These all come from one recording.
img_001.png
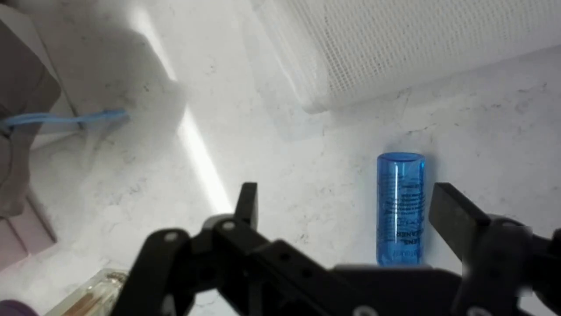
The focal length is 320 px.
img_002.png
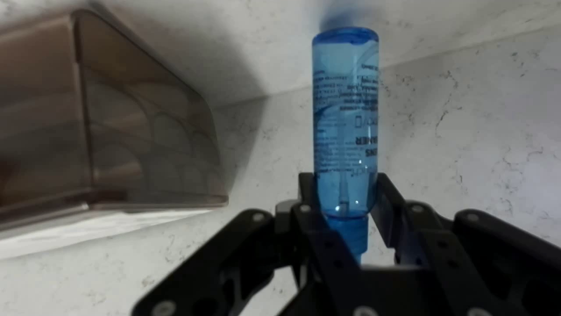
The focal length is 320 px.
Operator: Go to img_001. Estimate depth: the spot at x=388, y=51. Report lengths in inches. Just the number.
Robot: 8.8
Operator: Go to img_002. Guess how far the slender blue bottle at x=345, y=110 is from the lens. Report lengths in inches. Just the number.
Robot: 5.7
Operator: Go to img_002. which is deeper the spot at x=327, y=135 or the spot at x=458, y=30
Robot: spot at x=458, y=30
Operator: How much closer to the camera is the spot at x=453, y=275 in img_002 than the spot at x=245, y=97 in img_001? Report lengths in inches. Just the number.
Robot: 6.1
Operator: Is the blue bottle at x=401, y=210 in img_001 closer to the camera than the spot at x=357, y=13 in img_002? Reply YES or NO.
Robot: NO
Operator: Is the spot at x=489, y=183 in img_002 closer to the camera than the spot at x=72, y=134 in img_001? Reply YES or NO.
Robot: YES
